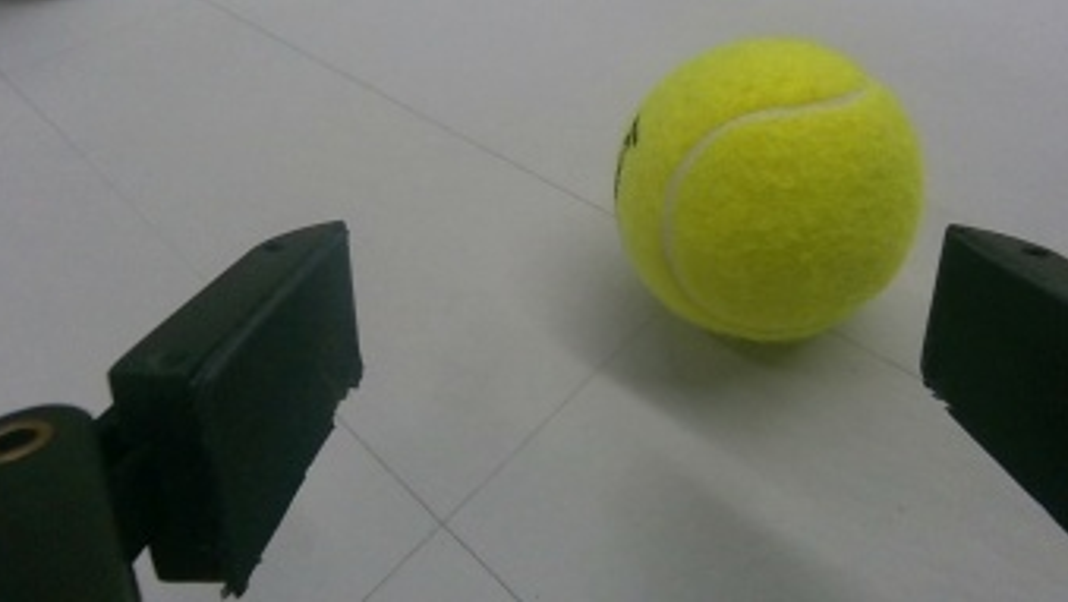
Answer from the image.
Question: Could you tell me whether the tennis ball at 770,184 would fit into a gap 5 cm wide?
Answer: No

